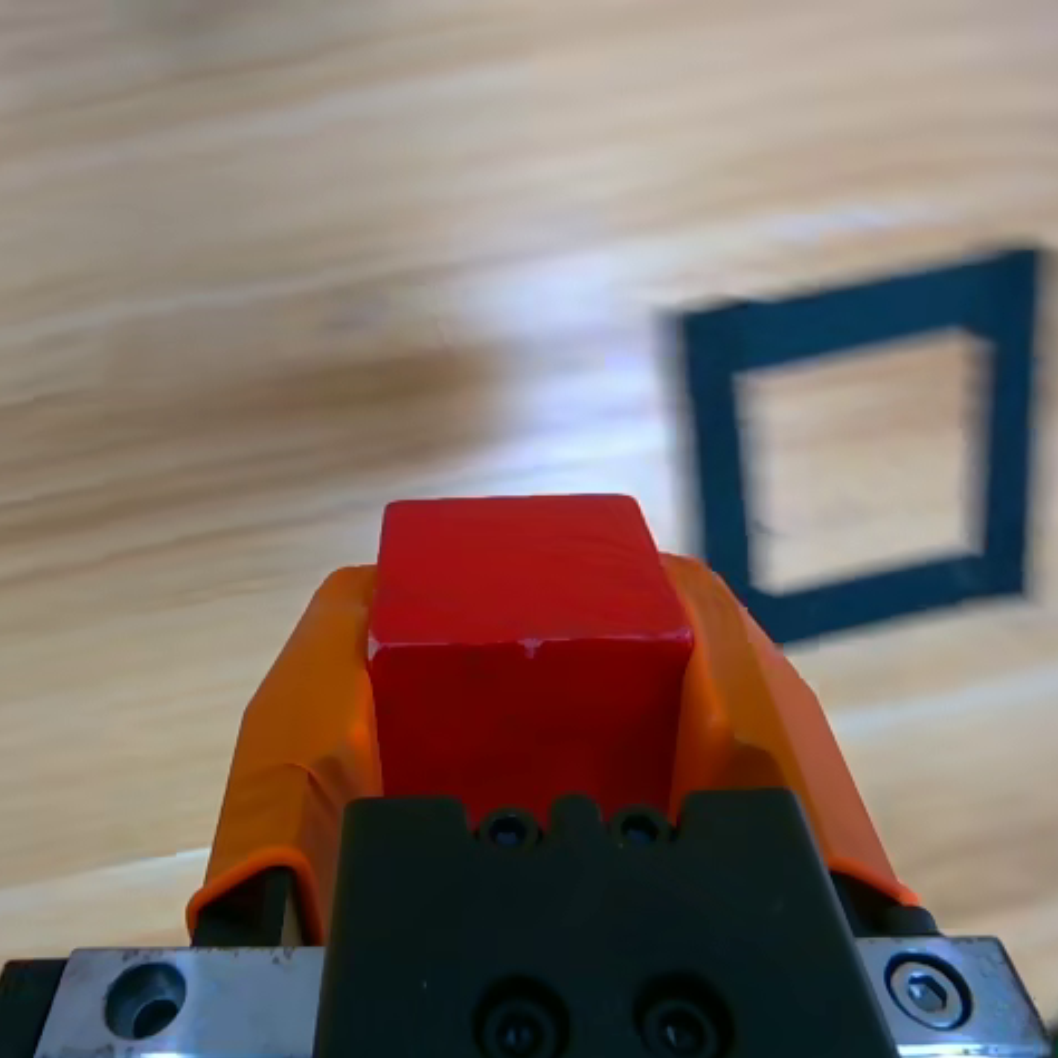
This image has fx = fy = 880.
**Question:** What gripper opening do I need for the square?
**Answer:** The width of the square is 9.4 cm.

